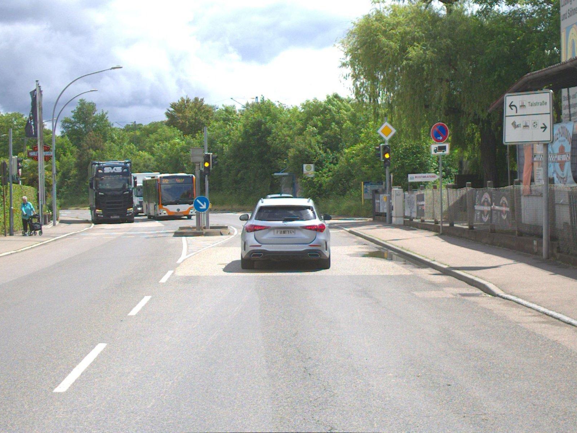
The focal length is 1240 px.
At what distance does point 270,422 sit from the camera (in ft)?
27.6

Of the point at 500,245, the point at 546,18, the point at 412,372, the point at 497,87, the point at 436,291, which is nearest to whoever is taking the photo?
the point at 412,372

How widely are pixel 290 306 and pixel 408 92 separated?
121ft

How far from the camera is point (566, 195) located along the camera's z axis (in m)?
24.2

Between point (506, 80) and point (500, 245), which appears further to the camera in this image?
point (506, 80)

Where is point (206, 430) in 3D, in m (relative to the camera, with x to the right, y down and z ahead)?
(-0.53, 1.38, 8.04)

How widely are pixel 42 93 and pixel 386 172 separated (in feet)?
70.4

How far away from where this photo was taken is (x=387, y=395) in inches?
378

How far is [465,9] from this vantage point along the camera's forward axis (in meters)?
56.6

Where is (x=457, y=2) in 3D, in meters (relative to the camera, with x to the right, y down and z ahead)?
(8.14, -10.23, 59.51)

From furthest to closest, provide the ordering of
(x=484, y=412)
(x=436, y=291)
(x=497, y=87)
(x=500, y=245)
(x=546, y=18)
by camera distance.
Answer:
1. (x=497, y=87)
2. (x=546, y=18)
3. (x=500, y=245)
4. (x=436, y=291)
5. (x=484, y=412)

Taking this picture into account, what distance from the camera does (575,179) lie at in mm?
27247

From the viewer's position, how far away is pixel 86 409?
29.0 feet

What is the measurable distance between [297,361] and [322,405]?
94.4 inches

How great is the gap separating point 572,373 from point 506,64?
43.3m

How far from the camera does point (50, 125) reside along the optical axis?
69.2m

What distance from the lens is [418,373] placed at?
35.4 feet

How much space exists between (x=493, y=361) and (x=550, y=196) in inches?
733

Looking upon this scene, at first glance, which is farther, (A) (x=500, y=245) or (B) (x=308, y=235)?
(A) (x=500, y=245)

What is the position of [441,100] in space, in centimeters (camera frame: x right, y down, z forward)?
(742, -556, 5985)

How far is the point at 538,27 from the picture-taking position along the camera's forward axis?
5338cm

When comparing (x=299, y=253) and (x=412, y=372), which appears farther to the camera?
(x=299, y=253)

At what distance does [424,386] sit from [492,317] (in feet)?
19.5
